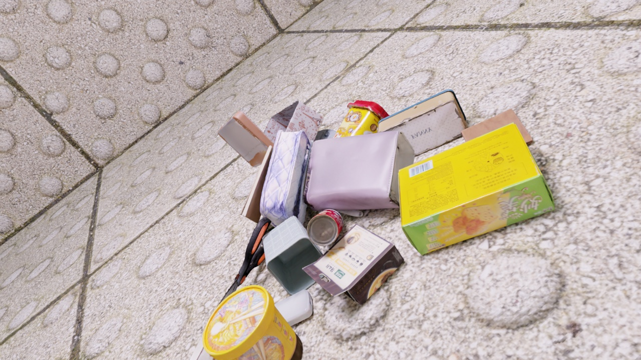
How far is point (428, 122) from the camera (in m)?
0.899
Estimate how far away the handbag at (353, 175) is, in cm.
89.4
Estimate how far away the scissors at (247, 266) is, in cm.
88.2
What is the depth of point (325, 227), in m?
0.798
